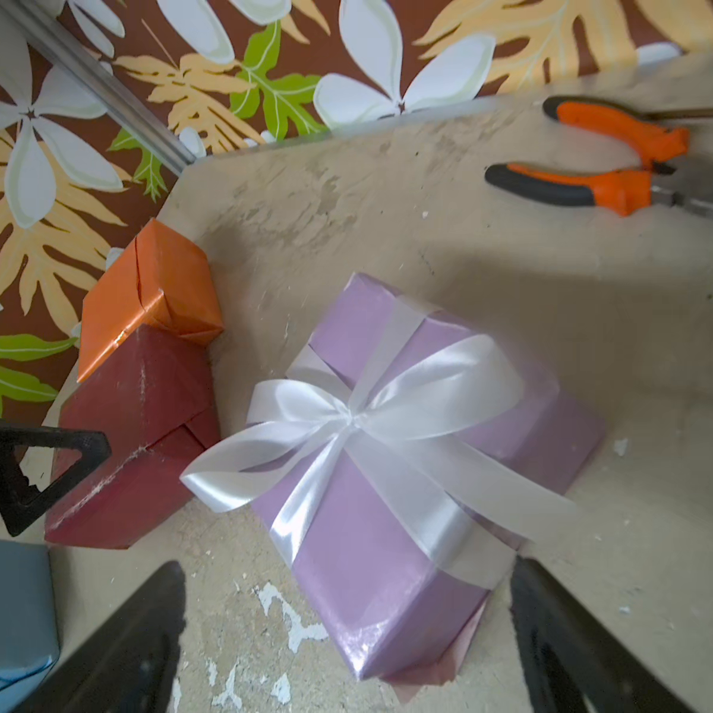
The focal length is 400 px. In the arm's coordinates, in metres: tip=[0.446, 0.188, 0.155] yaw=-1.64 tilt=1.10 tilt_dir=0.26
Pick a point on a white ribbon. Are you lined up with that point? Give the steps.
White ribbon: pixel (429, 476)
Spot straight below the gripper: (501, 601)
Error right in the picture ~ 0.002 m
Error up in the picture ~ 0.036 m
Picture right, in the arm's axes = (cos(yaw), sin(yaw)) = (cos(-1.64), sin(-1.64)) = (-0.069, -0.998)
Picture up, in the arm's axes = (-sin(yaw), cos(yaw)) = (0.998, -0.069)
Move = error right * picture right + error up * picture up = 0.002 * (-0.069, -0.998) + 0.036 * (0.998, -0.069) = (0.036, -0.004) m
Goal = tip + move = (0.446, 0.188) + (0.036, -0.004) = (0.482, 0.184) m
Distance to move = sqrt(0.036**2 + (-0.004)**2) = 0.036 m
Lined up (within 0.02 m)? 0.036 >= 0.02, so no
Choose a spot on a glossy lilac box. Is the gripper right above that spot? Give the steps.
Glossy lilac box: pixel (393, 610)
Spot straight below the gripper: (501, 601)
Error right in the picture ~ -0.022 m
Error up in the picture ~ -0.005 m
Picture right, in the arm's axes = (cos(yaw), sin(yaw)) = (cos(-1.64), sin(-1.64)) = (-0.069, -0.998)
Picture up, in the arm's axes = (-sin(yaw), cos(yaw)) = (0.998, -0.069)
Move = error right * picture right + error up * picture up = -0.022 * (-0.069, -0.998) + (-0.005) * (0.998, -0.069) = (-0.003, 0.022) m
Goal = tip + move = (0.446, 0.188) + (-0.003, 0.022) = (0.443, 0.210) m
Distance to move = sqrt((-0.003)**2 + 0.022**2) = 0.022 m
Lined up (within 0.02 m)? 0.022 >= 0.02, so no
